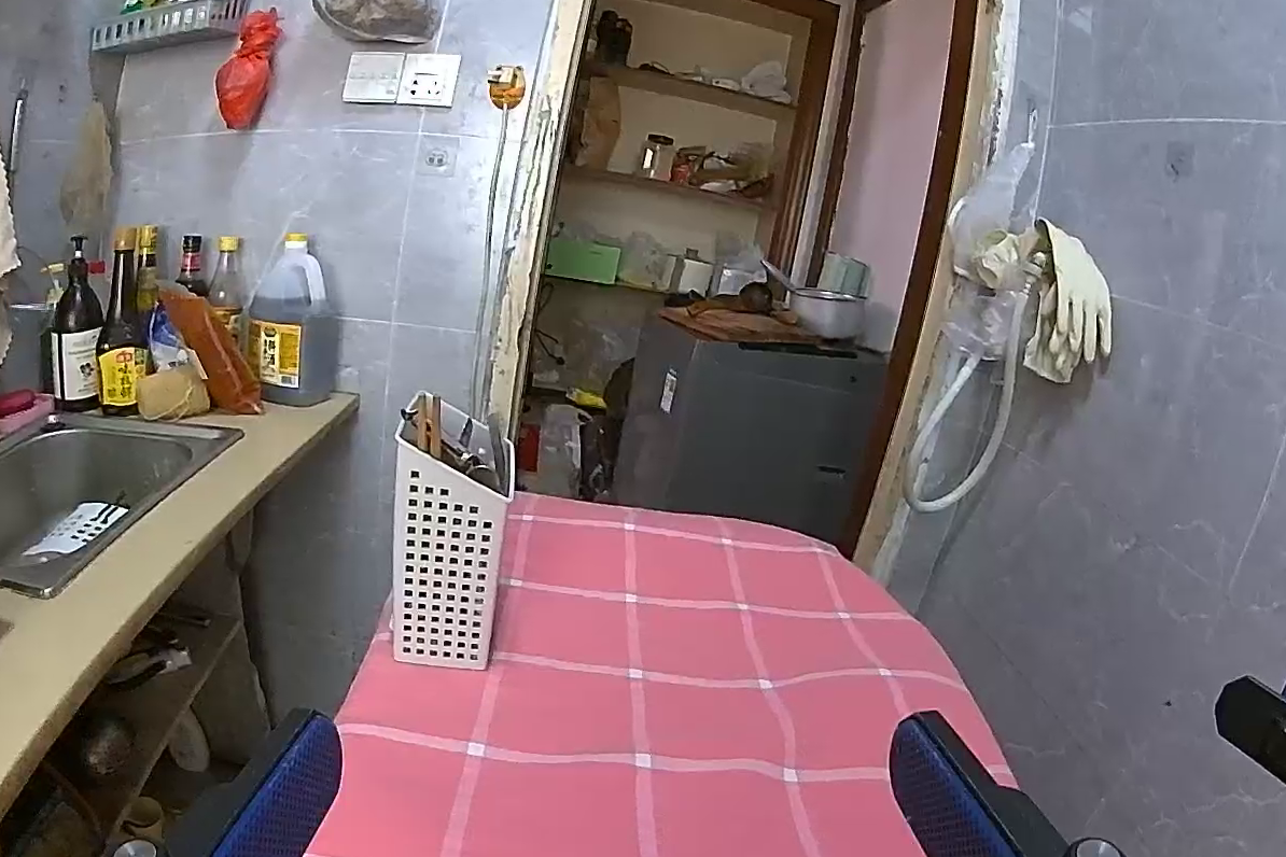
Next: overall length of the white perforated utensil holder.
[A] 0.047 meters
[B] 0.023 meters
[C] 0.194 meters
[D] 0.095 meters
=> C
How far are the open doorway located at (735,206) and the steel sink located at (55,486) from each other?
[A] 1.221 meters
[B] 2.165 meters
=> B
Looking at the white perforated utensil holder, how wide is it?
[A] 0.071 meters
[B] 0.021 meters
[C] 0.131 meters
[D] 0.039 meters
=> A
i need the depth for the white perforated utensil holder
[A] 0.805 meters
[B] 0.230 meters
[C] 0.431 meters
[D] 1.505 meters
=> C
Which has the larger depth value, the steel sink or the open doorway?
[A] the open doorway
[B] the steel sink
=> A
